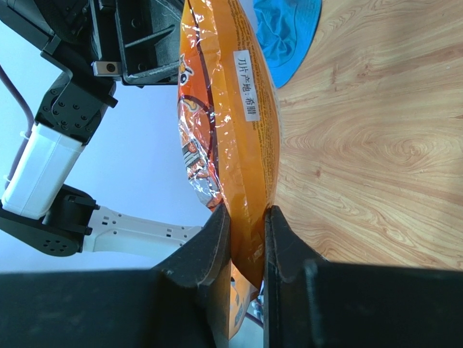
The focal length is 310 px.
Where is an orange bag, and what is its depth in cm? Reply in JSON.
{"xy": [227, 102], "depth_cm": 11.7}
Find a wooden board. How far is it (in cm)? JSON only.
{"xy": [418, 180], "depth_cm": 31.4}
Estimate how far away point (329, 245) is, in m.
0.447
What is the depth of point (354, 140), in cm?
43.4
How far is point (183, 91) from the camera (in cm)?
13.6
